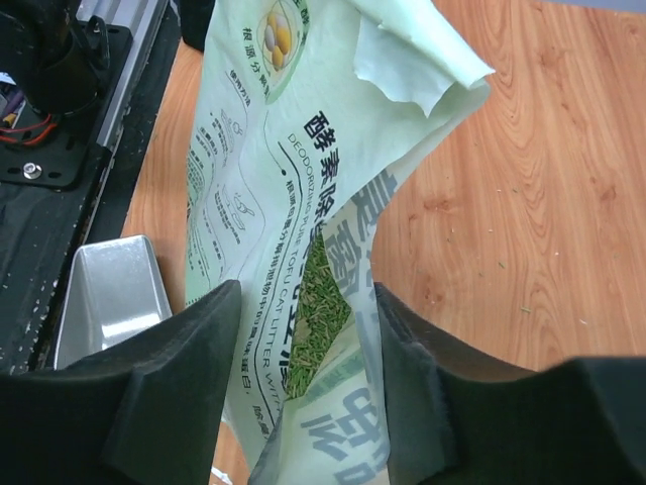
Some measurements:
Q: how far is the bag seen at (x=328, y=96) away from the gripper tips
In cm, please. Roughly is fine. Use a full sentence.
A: The gap from the gripper tips to the bag seen at (x=328, y=96) is around 7 centimetres.
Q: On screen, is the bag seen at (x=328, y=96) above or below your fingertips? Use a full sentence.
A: The bag seen at (x=328, y=96) appears above the fingertips in the 2D image.
